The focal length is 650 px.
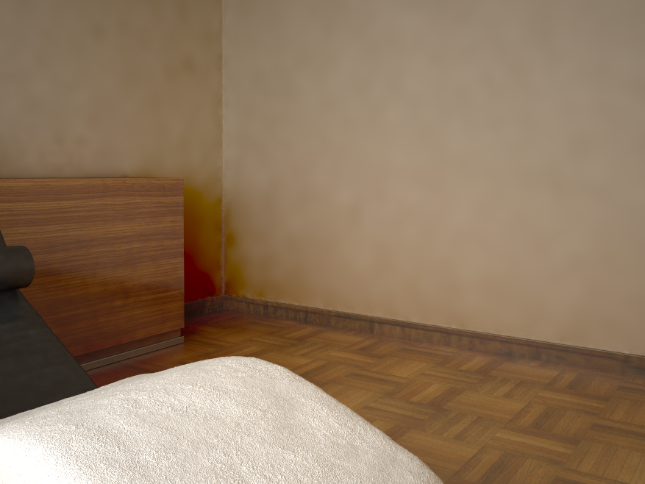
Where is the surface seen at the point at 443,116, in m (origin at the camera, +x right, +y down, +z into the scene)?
(0.65, -0.67, 3.44)

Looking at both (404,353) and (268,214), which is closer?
(404,353)

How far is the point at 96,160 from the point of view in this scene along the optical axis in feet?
11.5

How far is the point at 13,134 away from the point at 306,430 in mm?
2531

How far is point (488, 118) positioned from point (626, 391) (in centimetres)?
142

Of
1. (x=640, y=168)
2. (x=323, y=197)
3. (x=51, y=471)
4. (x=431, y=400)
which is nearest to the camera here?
(x=51, y=471)

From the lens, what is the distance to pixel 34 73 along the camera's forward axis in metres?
3.16

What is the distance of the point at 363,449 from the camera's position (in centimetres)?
124

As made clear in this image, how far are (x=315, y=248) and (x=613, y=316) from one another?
1689 millimetres

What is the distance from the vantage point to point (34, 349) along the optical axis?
1.81 metres

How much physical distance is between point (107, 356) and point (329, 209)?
1.51 meters

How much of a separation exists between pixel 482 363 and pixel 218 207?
202cm

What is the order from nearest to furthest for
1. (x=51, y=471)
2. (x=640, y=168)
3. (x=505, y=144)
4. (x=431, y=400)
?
1. (x=51, y=471)
2. (x=431, y=400)
3. (x=640, y=168)
4. (x=505, y=144)

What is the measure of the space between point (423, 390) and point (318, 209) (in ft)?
4.82

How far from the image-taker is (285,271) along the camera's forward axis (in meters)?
4.13

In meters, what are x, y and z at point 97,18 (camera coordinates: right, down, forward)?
(-1.23, -1.22, 3.44)

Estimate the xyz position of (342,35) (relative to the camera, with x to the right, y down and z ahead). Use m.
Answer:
(0.12, -1.21, 3.75)

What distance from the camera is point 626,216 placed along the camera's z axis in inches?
118

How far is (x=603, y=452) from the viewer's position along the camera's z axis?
7.34 feet

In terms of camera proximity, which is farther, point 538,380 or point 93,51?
point 93,51

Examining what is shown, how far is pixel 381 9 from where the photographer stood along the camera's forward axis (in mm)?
3589

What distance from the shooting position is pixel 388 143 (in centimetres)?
364

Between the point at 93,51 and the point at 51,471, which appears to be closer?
the point at 51,471
